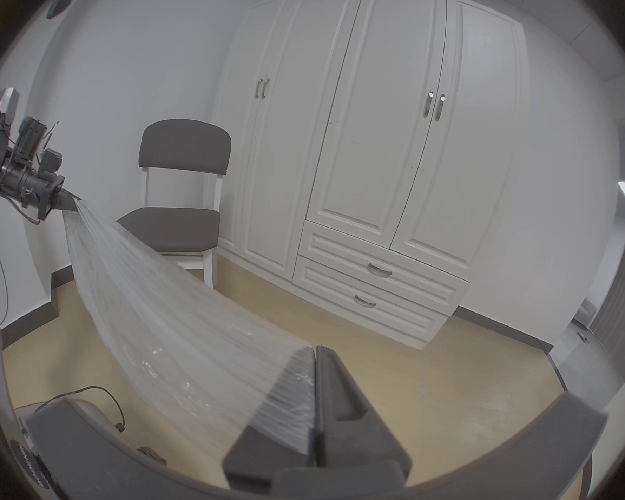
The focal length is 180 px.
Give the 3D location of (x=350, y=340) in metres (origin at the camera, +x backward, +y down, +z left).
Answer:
(-0.804, 0.430, -0.183)

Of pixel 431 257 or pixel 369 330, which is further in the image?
pixel 369 330

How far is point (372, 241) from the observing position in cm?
74.9

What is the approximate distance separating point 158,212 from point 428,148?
1.05 meters

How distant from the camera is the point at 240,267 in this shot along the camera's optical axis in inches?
45.26

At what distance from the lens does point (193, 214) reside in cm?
61.7

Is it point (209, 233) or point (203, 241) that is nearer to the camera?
point (203, 241)

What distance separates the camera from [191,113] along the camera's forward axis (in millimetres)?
822

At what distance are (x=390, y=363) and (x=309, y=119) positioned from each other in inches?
45.19

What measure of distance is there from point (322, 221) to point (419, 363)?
83.6 cm

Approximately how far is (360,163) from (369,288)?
54.4 cm

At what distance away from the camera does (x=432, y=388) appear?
583 mm

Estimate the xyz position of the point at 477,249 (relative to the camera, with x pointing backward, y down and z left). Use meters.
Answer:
(-0.569, -0.006, -0.654)

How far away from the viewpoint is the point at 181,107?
0.77 metres

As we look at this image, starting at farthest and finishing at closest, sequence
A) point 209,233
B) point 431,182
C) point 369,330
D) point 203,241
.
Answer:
point 369,330, point 431,182, point 209,233, point 203,241

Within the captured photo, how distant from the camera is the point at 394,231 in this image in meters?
0.70

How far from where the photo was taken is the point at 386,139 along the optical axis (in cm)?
61.1

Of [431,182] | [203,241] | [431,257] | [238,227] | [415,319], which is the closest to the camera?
[203,241]

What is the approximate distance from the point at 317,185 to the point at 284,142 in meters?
0.27

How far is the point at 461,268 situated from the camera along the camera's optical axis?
61.3cm

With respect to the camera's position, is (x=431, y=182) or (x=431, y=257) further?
(x=431, y=257)

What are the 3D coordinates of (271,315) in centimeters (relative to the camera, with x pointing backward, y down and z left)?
(-84.6, 31.9, 20.2)

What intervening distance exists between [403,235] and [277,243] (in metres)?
0.62
